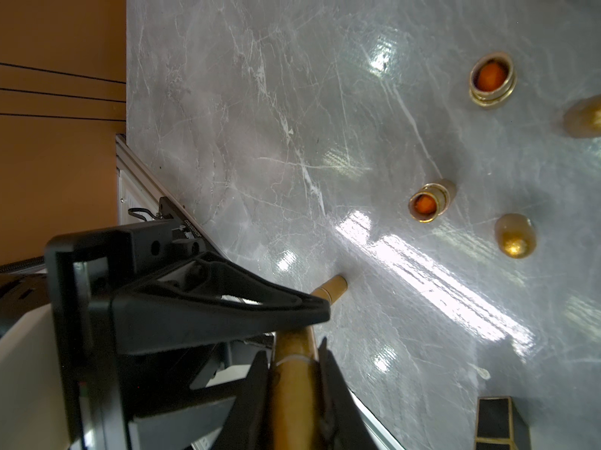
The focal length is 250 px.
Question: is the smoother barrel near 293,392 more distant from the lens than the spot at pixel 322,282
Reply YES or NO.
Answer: NO

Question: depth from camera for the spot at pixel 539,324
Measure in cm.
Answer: 17.0 cm

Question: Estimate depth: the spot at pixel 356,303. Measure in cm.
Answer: 25.3 cm

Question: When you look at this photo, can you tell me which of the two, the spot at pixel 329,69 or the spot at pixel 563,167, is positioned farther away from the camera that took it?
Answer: the spot at pixel 329,69

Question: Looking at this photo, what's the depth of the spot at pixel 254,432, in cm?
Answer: 6.2 cm

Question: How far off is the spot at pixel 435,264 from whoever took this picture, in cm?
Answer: 20.0 cm

